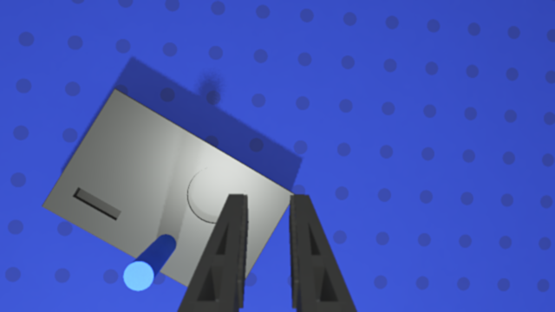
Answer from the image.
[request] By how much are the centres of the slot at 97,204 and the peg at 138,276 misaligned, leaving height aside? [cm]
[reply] 3.9 cm
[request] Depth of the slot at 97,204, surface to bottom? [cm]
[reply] 0.5 cm
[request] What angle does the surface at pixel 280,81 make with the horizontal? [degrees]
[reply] 0 degrees
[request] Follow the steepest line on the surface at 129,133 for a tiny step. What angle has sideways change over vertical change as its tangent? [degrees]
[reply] 90 degrees
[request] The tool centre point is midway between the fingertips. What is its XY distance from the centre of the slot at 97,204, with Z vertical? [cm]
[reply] 8.0 cm
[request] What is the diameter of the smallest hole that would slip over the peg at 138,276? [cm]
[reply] 1.1 cm
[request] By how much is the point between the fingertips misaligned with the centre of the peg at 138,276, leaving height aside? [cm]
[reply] 5.4 cm
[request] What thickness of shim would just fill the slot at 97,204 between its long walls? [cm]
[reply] 0.5 cm
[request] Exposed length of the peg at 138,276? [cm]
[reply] 5.6 cm
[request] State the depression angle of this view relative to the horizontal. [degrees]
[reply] 85 degrees
